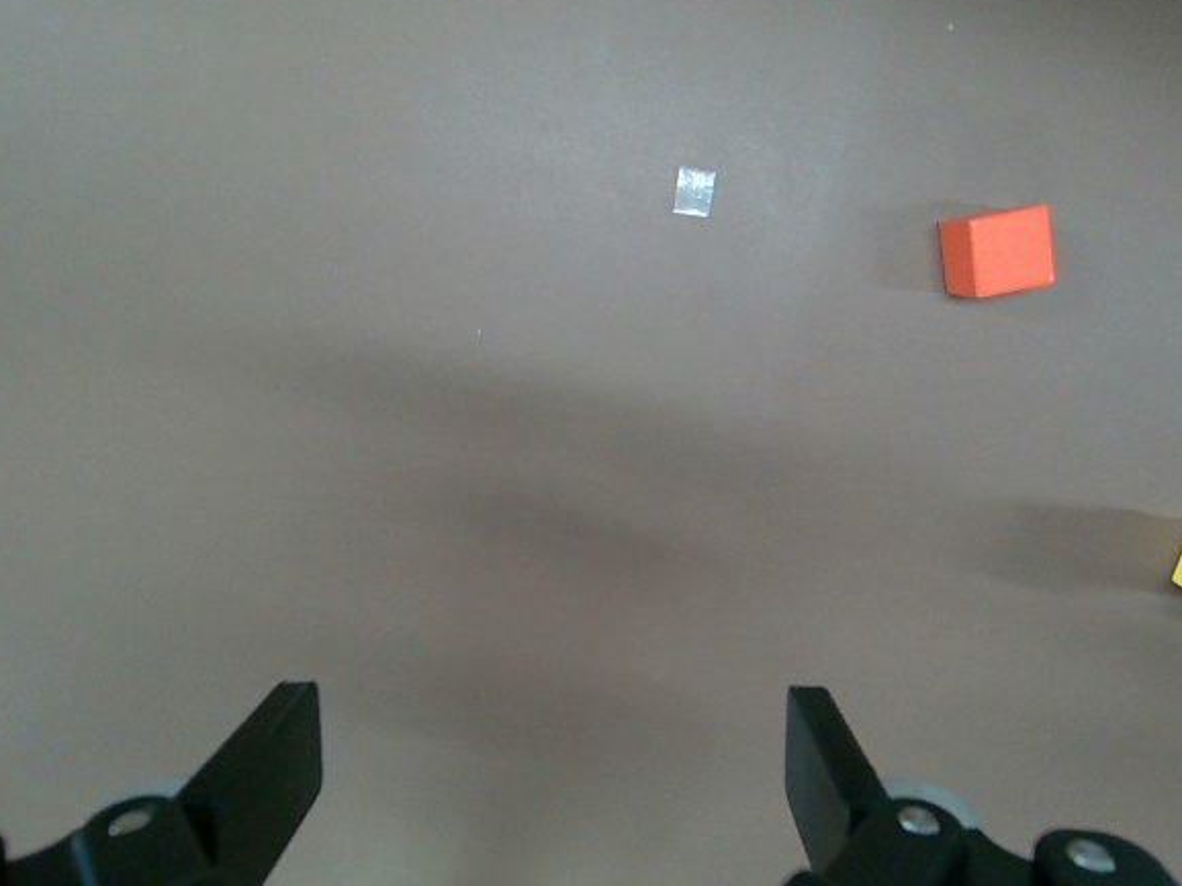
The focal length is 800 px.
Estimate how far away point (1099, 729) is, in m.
0.599
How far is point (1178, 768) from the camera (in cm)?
60.5
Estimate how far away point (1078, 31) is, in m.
0.506
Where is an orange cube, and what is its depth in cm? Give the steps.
Position in the image: (996, 250)
Endpoints: (991, 210), (1003, 296)
Size in pixels = sqrt((1003 - 991)^2 + (296 - 210)^2) = 87 px
Real size: about 5.3 cm
Depth = focal length * real size / size in pixels = 800 * 5.3 / 87 = 48.7 cm
